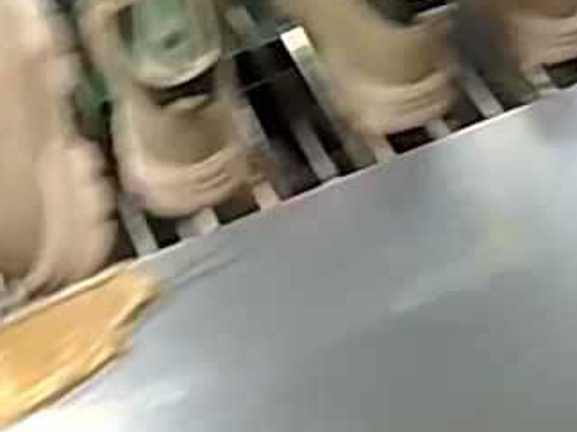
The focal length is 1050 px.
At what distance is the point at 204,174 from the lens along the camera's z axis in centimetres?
76.1

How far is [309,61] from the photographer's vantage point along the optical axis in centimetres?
87.5

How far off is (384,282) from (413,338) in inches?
1.73

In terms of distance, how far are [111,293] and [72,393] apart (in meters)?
0.074

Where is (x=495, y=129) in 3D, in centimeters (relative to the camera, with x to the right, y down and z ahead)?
(15.6, -6.5, 77.9)

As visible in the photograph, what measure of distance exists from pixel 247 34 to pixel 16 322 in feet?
2.383

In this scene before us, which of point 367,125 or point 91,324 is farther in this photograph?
point 367,125

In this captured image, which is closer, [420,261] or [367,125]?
[420,261]

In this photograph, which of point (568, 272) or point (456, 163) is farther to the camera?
point (456, 163)

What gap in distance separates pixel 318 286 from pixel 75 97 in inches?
10.03

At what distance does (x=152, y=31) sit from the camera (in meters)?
0.719

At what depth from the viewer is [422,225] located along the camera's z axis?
72.2 centimetres

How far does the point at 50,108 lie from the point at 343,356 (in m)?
0.301

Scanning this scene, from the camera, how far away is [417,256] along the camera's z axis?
2.314 ft

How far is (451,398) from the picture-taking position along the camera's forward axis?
2.149ft

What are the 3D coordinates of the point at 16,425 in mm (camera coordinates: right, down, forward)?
(-166, 128, 657)

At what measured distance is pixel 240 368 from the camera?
0.658 meters

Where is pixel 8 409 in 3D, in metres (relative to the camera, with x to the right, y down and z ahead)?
(-0.173, 0.120, 0.664)

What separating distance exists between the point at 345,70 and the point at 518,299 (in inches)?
8.73

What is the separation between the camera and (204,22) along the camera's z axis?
730mm

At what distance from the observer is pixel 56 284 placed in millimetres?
731
